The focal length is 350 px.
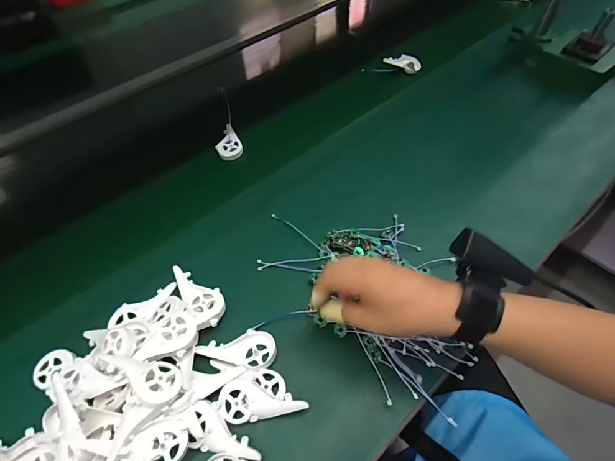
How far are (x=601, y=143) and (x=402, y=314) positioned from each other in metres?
0.560

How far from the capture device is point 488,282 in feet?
1.038

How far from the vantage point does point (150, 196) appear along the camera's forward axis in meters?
0.583

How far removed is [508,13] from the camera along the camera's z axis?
3.207 feet

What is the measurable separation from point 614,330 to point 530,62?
684 mm

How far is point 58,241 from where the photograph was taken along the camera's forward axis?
48.4 centimetres

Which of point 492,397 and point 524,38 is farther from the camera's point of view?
point 524,38

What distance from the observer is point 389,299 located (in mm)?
315

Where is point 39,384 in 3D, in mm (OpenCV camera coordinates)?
(-305, 176, 398)

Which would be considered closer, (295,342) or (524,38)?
(295,342)

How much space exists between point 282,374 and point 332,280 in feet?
0.469

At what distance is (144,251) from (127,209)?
0.078m

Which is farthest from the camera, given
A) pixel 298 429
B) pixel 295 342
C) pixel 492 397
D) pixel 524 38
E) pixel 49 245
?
pixel 524 38

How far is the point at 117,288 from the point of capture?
487 millimetres

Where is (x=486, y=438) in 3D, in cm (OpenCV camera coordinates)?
(26.2, 30.4, 51.2)

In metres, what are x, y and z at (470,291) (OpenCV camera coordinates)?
(0.141, 0.053, 0.304)

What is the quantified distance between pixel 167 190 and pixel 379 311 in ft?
1.422

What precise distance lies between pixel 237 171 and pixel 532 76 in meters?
0.666

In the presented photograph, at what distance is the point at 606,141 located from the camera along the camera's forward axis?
0.600 meters

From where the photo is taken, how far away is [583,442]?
67.3cm

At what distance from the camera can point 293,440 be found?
0.365 m

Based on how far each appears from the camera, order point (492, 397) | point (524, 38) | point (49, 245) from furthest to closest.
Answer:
point (524, 38)
point (492, 397)
point (49, 245)

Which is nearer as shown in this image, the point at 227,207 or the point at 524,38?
the point at 227,207
